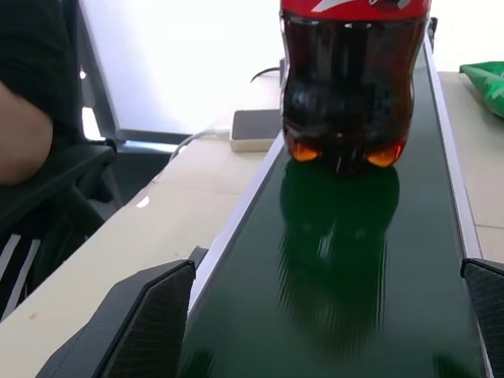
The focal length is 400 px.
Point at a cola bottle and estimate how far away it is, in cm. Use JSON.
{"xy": [352, 38], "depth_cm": 15.2}
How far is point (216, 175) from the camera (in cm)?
34.0
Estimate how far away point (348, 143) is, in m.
0.177
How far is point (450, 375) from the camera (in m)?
0.100
